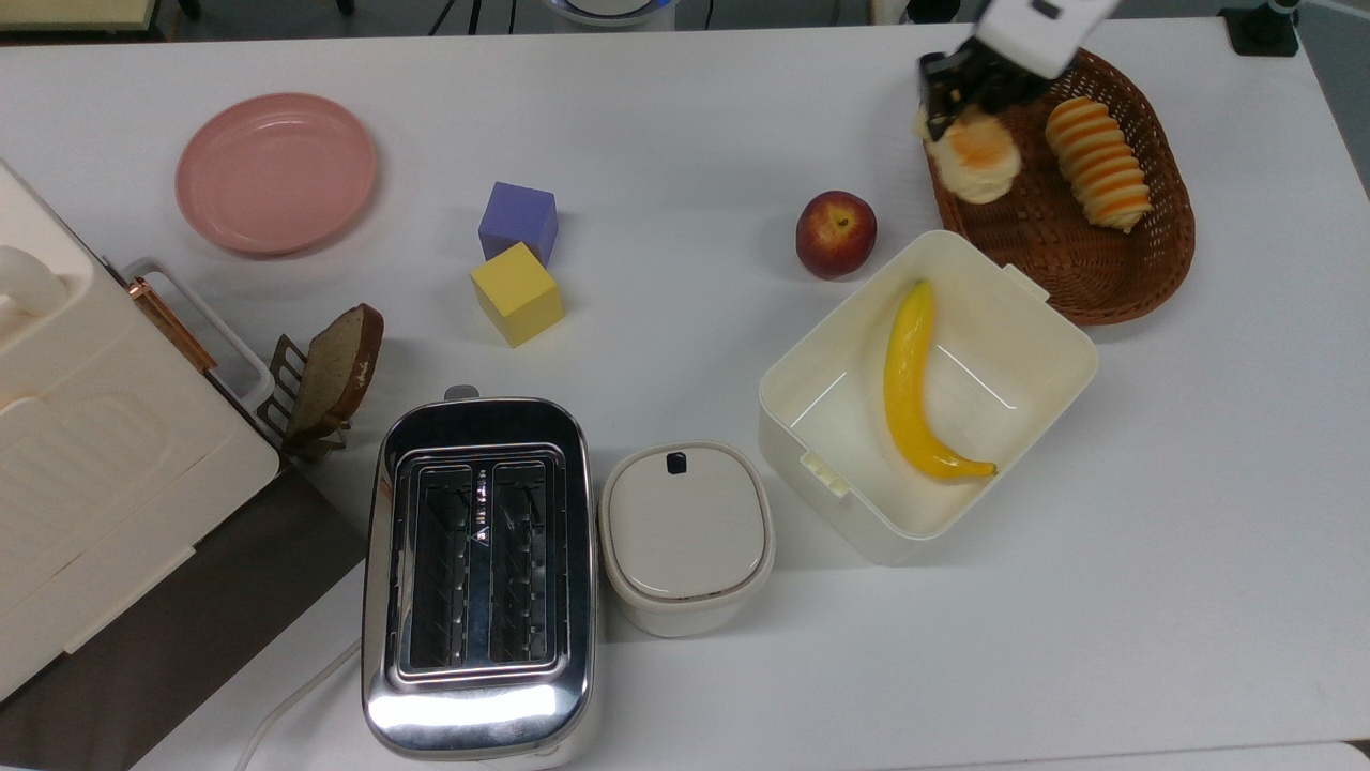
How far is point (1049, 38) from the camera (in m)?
0.63
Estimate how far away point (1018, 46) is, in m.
0.64
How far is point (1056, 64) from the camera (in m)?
0.64
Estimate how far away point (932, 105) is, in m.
0.78
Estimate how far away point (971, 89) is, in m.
0.77
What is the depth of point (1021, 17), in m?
0.63
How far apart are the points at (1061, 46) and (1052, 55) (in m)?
0.007
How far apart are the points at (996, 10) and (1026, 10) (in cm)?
1.9
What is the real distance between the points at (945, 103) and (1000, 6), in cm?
16.6
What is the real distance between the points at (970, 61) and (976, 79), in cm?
2.7
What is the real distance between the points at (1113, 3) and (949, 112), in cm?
17.2
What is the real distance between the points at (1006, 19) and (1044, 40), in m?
0.03
